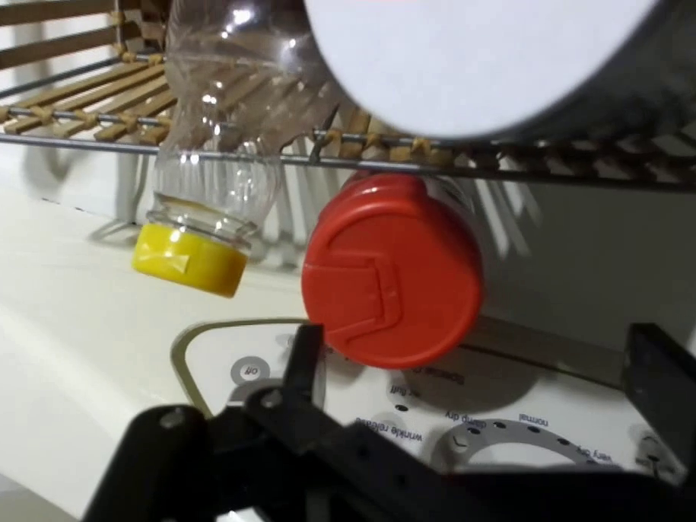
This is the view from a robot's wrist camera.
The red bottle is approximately 62 millimeters in width.
